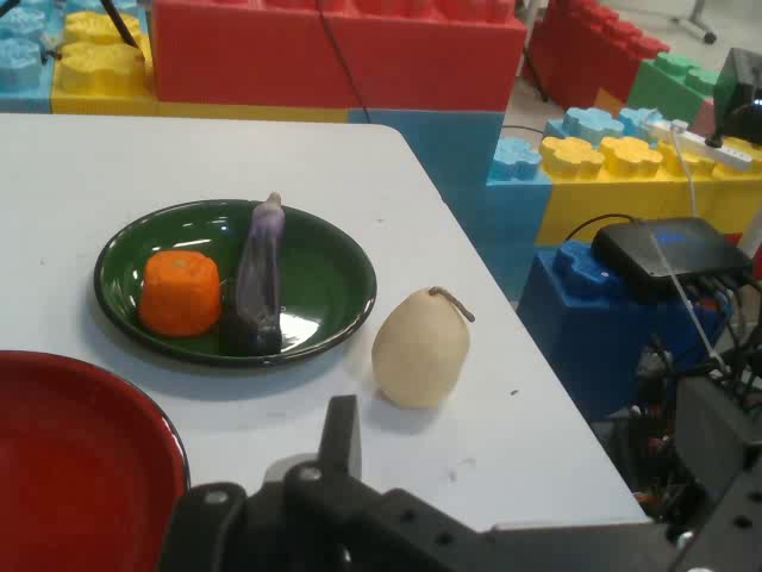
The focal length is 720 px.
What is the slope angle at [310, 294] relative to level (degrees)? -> 1
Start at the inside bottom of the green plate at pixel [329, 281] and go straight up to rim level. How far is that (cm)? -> 3.0
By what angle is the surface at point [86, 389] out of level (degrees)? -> 52
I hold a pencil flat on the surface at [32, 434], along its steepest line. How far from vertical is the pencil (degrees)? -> 78
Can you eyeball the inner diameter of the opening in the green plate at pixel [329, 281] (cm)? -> 21.5
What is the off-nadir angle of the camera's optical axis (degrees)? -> 54
